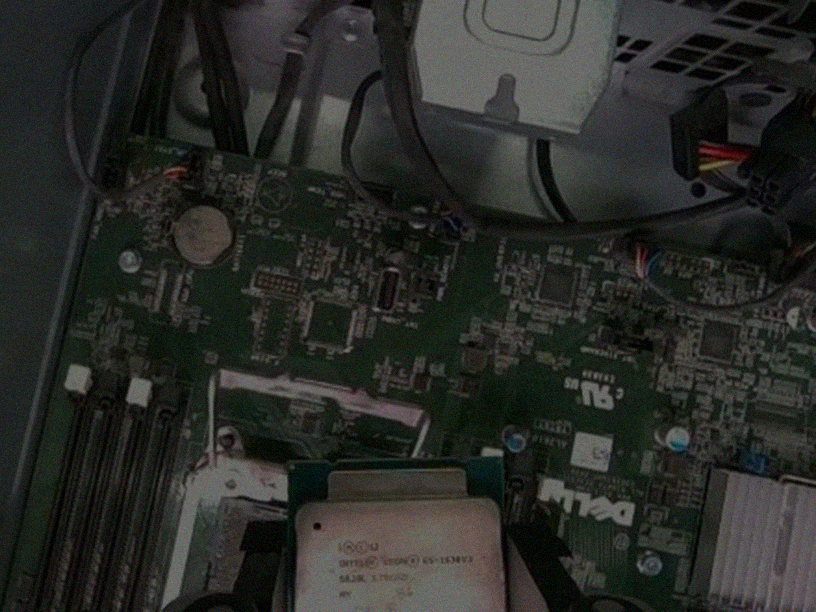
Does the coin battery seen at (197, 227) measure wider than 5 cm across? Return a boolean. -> False
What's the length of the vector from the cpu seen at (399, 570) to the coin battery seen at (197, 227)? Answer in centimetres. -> 13.8
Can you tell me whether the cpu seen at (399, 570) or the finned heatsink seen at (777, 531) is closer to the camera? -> cpu
